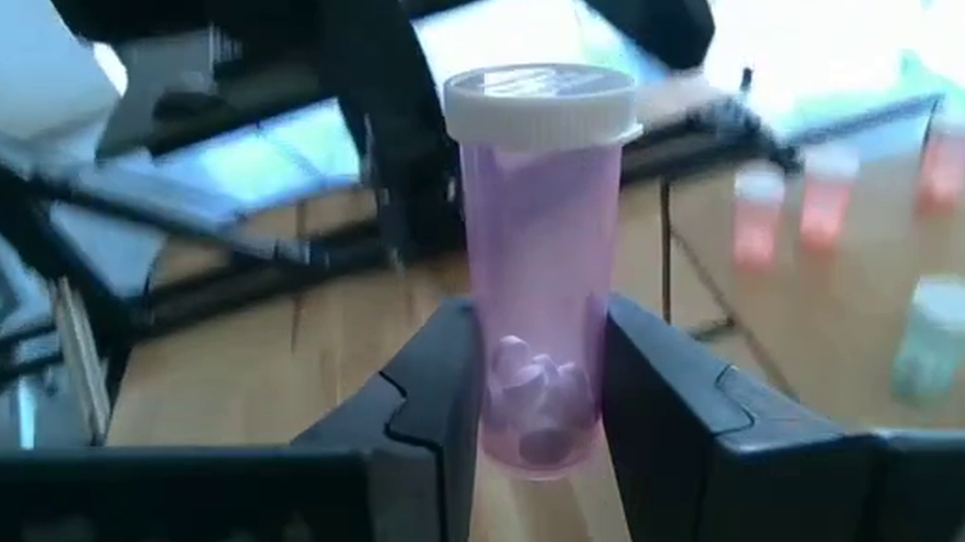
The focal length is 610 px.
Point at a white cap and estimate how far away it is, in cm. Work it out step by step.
Location: (526, 107)
Opposite edges: (445, 106), (635, 106)
Apparent size = 635 - 445 = 190 px
True size ~ 2.5 cm
Depth = focal length * true size / apparent size = 610 * 2.5 / 190 = 8.0 cm
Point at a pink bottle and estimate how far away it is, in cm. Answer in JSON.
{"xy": [830, 160], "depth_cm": 34.2}
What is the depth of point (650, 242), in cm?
60.8
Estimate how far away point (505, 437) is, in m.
0.10
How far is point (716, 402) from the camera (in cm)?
6.7
